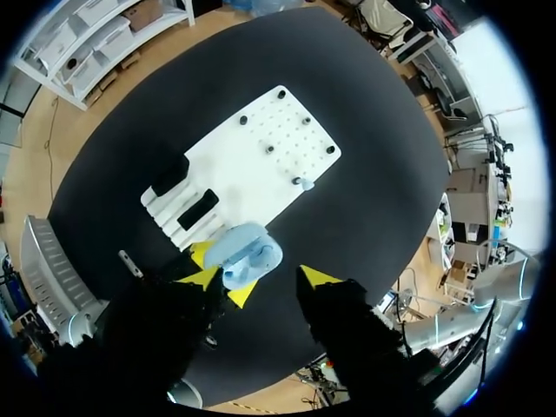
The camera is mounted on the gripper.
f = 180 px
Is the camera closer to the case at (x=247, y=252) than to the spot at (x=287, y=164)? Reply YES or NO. YES.
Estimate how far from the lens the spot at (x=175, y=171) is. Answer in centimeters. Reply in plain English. The range from the camera to the spot at (x=175, y=171) is 21.5 centimeters.
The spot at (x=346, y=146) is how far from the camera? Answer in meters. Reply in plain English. The spot at (x=346, y=146) appears at a camera distance of 0.292 meters.
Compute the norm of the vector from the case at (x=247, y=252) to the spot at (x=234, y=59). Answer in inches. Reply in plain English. The distance separating the case at (x=247, y=252) and the spot at (x=234, y=59) is roughly 12.9 inches.
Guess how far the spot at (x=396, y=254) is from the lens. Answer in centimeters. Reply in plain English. The z-distance from the camera to the spot at (x=396, y=254) is 32.1 centimeters.
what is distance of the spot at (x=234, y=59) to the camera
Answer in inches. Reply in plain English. The spot at (x=234, y=59) lies at roughly 10.1 inches from the camera.
